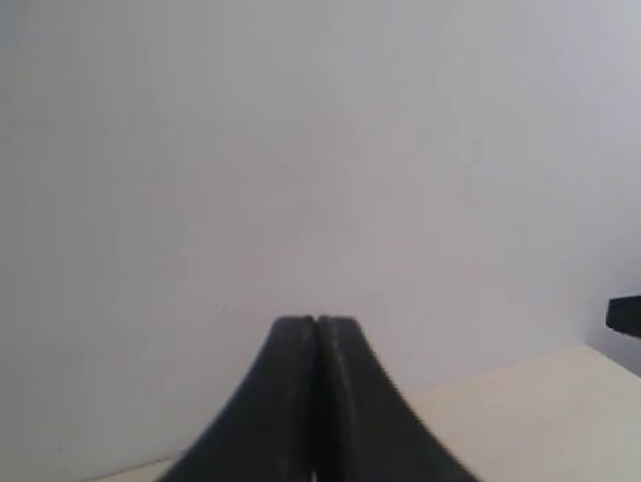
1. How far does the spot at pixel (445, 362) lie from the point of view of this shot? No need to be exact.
Approximately 98 cm.
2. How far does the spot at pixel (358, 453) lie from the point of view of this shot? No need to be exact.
Approximately 8 cm.
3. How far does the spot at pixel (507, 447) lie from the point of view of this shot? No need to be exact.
Approximately 88 cm.
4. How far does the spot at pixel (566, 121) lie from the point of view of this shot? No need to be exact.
Approximately 92 cm.
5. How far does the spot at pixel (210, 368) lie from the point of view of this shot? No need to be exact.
Approximately 77 cm.
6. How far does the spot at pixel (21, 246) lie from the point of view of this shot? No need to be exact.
Approximately 61 cm.
